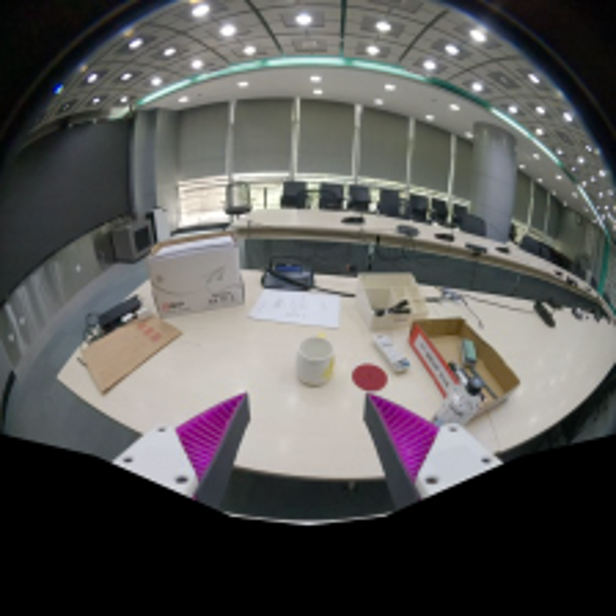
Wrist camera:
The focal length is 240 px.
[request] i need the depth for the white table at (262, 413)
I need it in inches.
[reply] 18 in
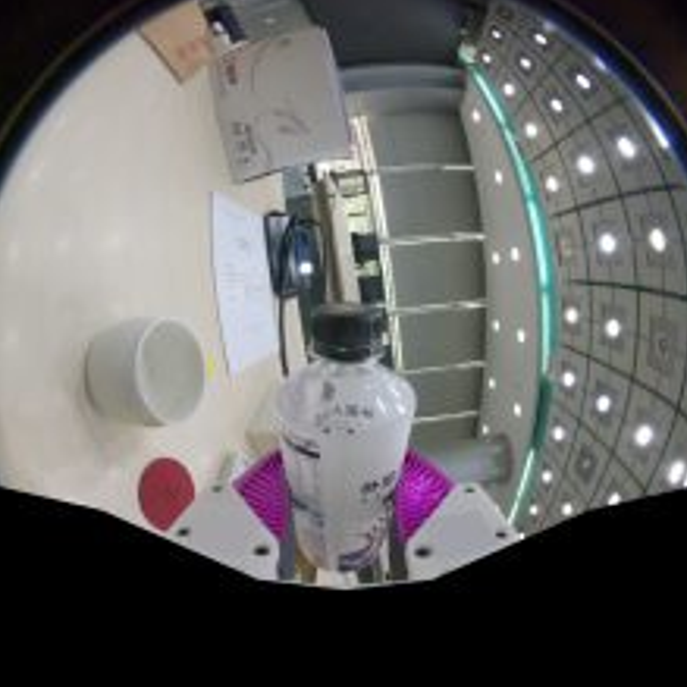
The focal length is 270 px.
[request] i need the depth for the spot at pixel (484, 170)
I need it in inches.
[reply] 136 in
